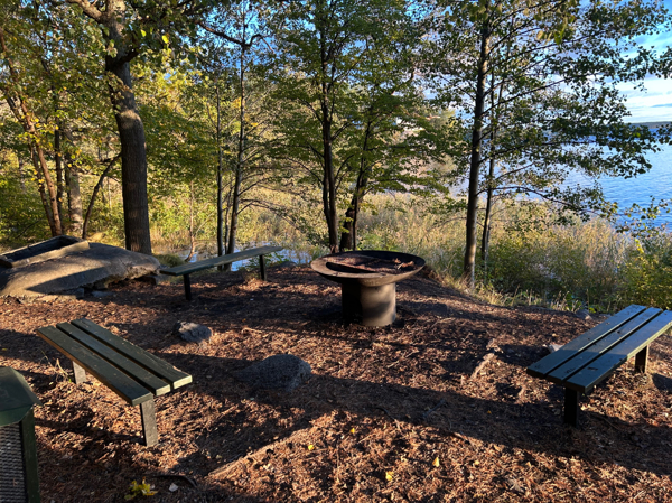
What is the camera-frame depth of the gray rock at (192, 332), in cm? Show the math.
Opposite edges: (173, 328), (211, 336)
True span parallel to the image plane ≈ 38.7 cm
Span in the image = √((211 − 173)² + (336 − 328)²) = 39 px
Focal length ≈ 420 px
Distance from the camera = focal length × true span / span in the image = 420 × 38.7 / 39 = 416.8 cm
